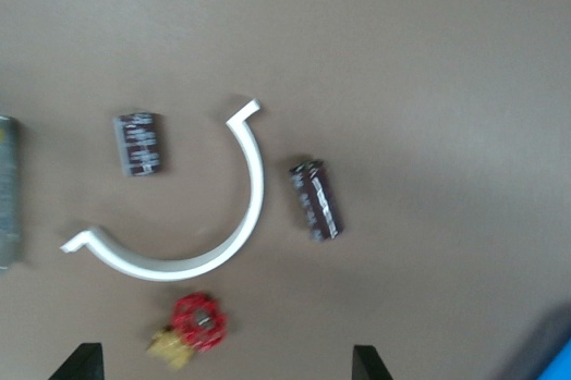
<question>If arms enter from the left and right edges of the photo and the nearer arm always does the grasp, should the right arm take the white curved strip?</question>
<answer>no</answer>
<question>If you sort the dark brown electrolytic capacitor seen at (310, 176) and the white curved strip by negative x ascending, which is at index 0, the dark brown electrolytic capacitor or the white curved strip?</question>
<answer>the dark brown electrolytic capacitor</answer>
